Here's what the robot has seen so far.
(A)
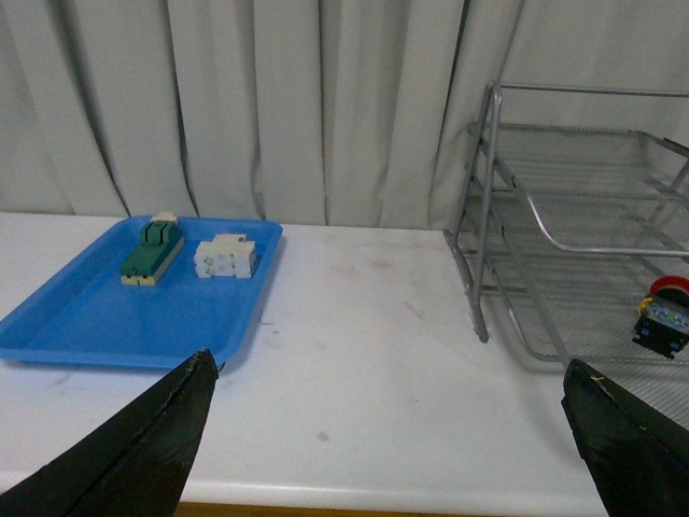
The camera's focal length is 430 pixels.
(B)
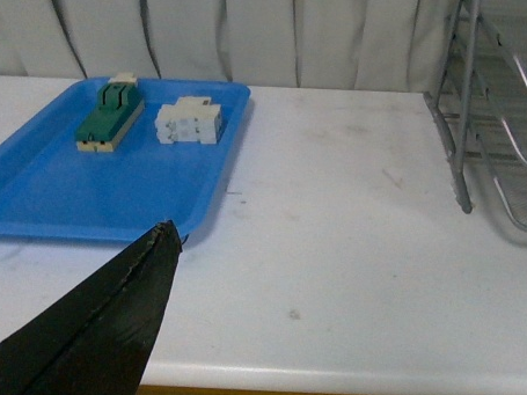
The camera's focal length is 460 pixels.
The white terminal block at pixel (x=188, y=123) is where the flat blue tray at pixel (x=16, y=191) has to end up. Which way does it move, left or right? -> right
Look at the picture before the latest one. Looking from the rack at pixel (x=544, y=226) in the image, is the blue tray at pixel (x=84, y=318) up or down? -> down
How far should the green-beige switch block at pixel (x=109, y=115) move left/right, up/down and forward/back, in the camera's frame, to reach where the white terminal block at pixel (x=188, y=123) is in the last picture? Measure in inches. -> 4.2 to the right, then 0.4 down, then 0.4 back
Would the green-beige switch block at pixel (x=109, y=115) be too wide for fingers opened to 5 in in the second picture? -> nope
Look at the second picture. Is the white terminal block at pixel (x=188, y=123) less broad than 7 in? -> yep
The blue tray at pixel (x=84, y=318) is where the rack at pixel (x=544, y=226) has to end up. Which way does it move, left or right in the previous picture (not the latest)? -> left
